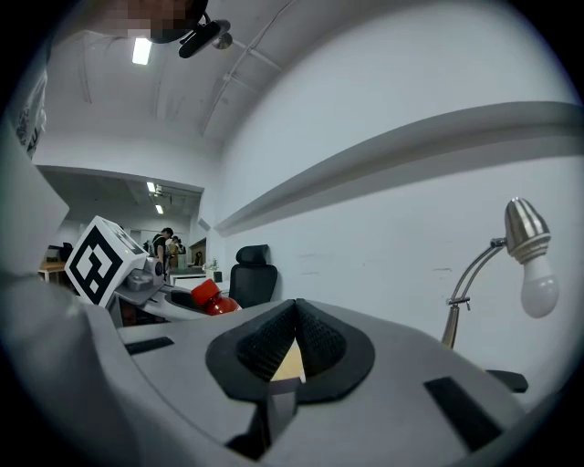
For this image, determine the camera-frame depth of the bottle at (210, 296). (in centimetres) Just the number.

13

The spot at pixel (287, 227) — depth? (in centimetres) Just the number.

97

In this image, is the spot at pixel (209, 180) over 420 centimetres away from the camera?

No.

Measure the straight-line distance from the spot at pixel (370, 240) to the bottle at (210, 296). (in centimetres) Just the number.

62

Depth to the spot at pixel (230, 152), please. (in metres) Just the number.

1.78

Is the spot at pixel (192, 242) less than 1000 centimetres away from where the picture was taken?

Yes.

